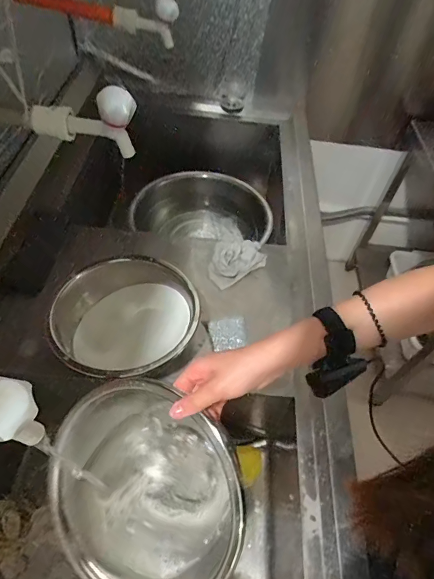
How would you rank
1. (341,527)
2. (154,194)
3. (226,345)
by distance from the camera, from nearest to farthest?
(341,527) < (226,345) < (154,194)

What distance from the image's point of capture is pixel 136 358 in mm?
788

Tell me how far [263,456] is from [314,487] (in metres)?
0.30

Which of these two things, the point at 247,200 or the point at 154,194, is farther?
the point at 154,194

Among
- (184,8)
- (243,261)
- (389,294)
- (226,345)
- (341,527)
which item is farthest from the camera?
(184,8)

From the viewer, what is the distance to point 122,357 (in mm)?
783

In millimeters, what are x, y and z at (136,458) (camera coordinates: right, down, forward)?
(-121, 254, 554)

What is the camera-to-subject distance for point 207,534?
1.622 feet

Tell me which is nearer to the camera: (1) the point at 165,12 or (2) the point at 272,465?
(1) the point at 165,12

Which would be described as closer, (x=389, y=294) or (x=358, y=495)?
(x=389, y=294)

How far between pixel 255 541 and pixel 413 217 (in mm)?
1591

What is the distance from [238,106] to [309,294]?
863mm

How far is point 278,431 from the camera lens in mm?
928

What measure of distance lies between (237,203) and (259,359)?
999 mm

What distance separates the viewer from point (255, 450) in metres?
0.90

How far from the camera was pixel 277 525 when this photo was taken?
2.691ft

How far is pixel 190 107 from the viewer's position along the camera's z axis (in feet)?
4.80

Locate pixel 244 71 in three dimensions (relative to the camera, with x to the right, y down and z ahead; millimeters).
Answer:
(94, -735, 1272)

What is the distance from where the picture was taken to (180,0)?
44.74 inches

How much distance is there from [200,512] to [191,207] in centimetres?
111.1

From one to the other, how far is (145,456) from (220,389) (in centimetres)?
23.2

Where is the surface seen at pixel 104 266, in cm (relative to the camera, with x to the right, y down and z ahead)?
(-22.3, -4.4, 74.1)

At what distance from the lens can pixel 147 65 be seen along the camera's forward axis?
1.37 m
